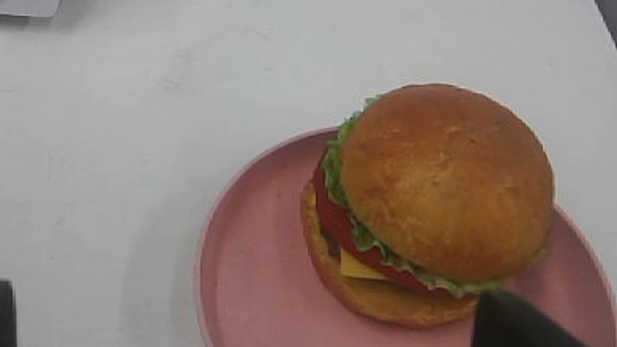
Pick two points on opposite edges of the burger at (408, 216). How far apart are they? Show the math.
Real span ~ 11.6 cm
Edge pixels: (324, 285), (523, 122)
Span in pixels = sqrt((523 - 324)**2 + (285 - 122)**2) = 257 px
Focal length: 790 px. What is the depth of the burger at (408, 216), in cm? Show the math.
Depth = focal length * real span / span in pixels = 790 * 11.6 / 257 = 35.7 cm
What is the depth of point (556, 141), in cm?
47.6
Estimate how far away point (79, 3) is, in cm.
54.3
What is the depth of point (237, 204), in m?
0.399
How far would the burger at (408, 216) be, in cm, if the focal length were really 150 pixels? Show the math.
Depth = focal length * real span / span in pixels = 150 * 11.6 / 257 = 6.8 cm
